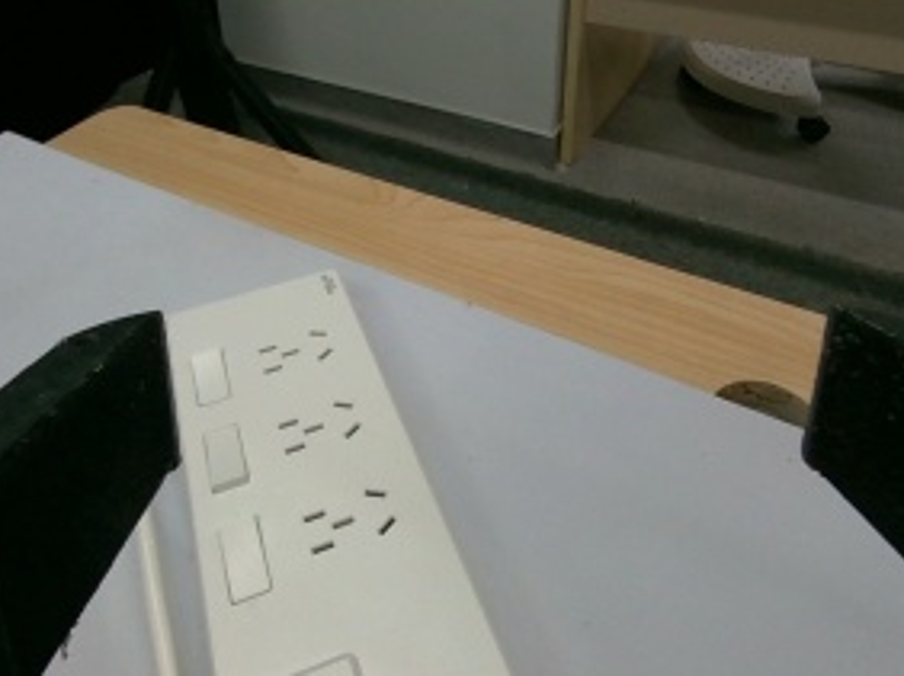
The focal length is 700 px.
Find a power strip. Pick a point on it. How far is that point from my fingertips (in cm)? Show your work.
Where the fingertips would meet: at (483, 331), depth ~ 11.2 cm
Power strip: at (331, 575), depth ~ 23.3 cm
Ahead = object depth - fingertip depth = 23.3 - 11.2 = 12.1 cm
Right of the fingertips ~ -4.1 cm
Down from the fingertips ~ 8.9 cm
Total distance = sqrt(ahead**2 + right**2 + down**2) = sqrt(12.1**2 + (-4.1)**2 + 8.9**2) = 15.6 cm
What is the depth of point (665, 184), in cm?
148.9
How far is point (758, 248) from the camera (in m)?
1.322
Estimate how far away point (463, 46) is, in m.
1.502
